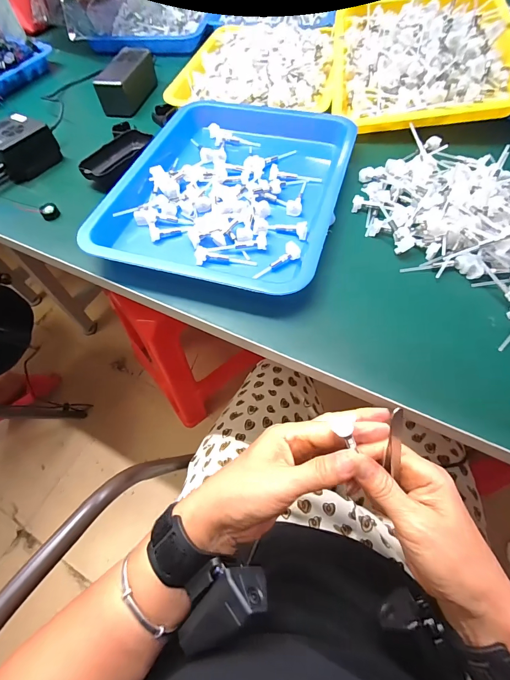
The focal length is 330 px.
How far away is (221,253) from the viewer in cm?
36.7

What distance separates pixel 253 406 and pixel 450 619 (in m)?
0.34

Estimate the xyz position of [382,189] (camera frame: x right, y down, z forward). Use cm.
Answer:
(15.7, -18.6, 40.5)

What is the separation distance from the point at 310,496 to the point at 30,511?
0.95 meters

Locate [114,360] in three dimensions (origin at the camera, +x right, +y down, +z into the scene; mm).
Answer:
(-499, 71, 1165)

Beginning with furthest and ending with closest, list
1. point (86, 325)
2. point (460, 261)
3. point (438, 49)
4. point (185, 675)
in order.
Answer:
point (86, 325)
point (438, 49)
point (460, 261)
point (185, 675)

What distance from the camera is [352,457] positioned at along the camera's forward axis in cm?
22.2

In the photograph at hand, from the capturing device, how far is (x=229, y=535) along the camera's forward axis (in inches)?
9.56

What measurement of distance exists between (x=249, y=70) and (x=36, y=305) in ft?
4.06

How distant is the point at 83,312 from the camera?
3.905ft

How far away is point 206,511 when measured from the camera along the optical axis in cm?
23.4

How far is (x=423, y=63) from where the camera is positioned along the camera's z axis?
45.5 cm

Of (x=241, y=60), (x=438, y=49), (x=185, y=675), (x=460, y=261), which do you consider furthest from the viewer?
(x=241, y=60)

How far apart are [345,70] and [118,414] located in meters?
1.04

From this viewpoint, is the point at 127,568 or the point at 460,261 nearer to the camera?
the point at 127,568

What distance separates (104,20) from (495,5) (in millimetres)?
709

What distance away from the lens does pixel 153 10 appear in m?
0.68

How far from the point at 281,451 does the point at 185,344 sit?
857mm

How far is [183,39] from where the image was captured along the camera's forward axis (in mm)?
670

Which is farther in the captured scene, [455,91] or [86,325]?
[86,325]

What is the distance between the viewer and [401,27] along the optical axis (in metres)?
0.46

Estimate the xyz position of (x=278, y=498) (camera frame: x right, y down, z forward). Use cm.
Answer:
(1.6, 10.7, 22.1)

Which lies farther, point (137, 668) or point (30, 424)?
point (30, 424)
